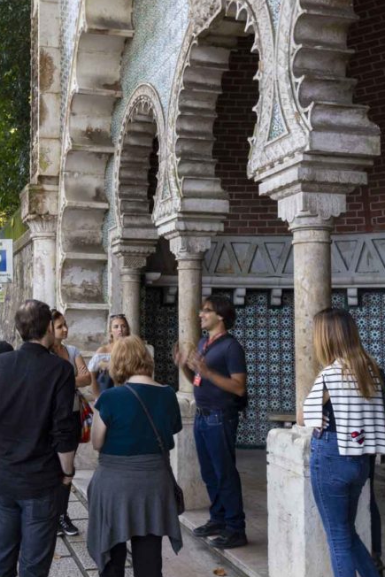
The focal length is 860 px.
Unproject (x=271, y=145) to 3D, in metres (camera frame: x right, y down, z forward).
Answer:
(0.48, -0.87, 5.21)

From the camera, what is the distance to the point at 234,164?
34.6ft

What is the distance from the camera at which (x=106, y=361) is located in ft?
20.3

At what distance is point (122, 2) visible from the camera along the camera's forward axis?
944cm

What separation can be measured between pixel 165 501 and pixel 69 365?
75 cm

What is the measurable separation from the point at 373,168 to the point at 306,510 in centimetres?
536

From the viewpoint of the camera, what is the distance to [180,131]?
7225 millimetres

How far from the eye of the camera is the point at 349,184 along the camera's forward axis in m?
5.03

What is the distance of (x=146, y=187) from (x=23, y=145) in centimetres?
810

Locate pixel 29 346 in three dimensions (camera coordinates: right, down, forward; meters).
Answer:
(-0.74, 0.26, 3.94)

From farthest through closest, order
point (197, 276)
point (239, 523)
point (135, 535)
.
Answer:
point (197, 276), point (239, 523), point (135, 535)

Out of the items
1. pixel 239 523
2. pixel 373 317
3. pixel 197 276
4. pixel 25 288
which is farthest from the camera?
pixel 25 288

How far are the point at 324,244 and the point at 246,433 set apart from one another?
6.32m

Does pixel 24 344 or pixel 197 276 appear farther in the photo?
pixel 197 276

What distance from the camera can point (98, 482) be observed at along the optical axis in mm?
3953

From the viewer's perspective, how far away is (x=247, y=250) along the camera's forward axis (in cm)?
1103

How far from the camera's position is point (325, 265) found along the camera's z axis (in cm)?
509

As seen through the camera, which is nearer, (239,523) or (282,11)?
(282,11)

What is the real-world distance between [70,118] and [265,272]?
3.09 metres

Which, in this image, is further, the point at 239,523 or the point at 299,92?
the point at 239,523

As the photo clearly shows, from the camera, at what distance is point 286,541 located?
5014 mm

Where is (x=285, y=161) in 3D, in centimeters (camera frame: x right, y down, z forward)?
(55, -75, 505)

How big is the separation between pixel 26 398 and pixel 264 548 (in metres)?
2.87
